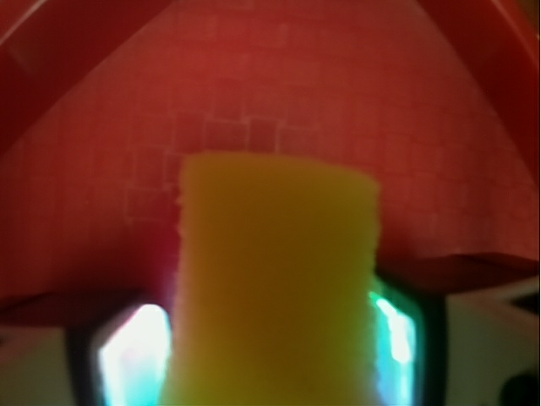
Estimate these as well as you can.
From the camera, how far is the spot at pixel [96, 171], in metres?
About 0.07 m.

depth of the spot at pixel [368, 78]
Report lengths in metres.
About 0.08 m.

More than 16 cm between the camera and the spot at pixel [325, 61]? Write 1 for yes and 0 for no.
0

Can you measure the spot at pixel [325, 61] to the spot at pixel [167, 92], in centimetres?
About 4 cm.

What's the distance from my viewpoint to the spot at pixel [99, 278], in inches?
About 3 in.

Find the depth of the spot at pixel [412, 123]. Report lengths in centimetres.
About 8 cm.

